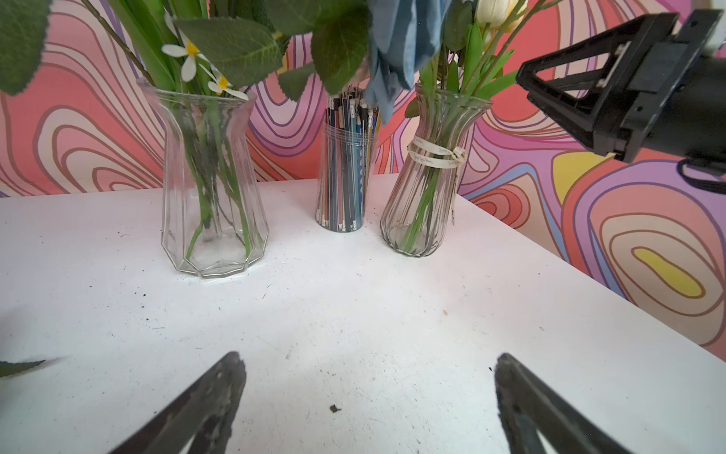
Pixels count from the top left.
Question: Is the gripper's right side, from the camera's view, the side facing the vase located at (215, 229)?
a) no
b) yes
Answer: a)

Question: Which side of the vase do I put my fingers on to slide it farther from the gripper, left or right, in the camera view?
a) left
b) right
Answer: b)

